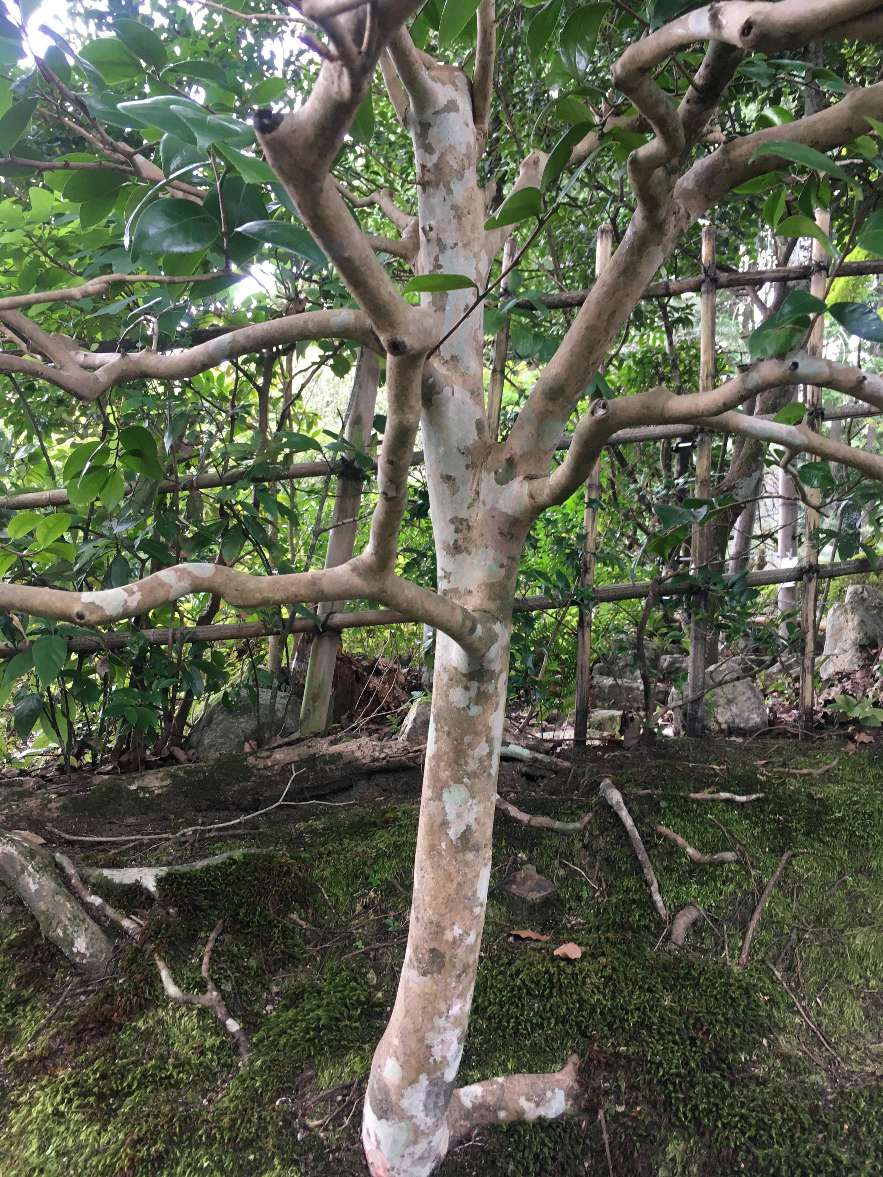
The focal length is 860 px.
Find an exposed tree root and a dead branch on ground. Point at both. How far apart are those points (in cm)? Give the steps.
Exposed tree root: at (150, 871), depth ≈ 163.8 cm
Dead branch on ground: at (635, 839), depth ≈ 172.5 cm
Offset in the image plane ≈ 94.9 cm
Depth offset = 172.5 - 163.8 = 8.7 cm
Straight-line distance = √(offset in the image plane² + depth offset²) = √(94.9² + 8.7²) = 95.3 cm
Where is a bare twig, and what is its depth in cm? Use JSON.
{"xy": [208, 995], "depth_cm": 145.1}
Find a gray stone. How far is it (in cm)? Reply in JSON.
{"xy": [242, 724], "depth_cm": 258.3}
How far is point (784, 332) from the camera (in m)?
1.018
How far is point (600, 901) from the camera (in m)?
1.688
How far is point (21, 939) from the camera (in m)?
1.570
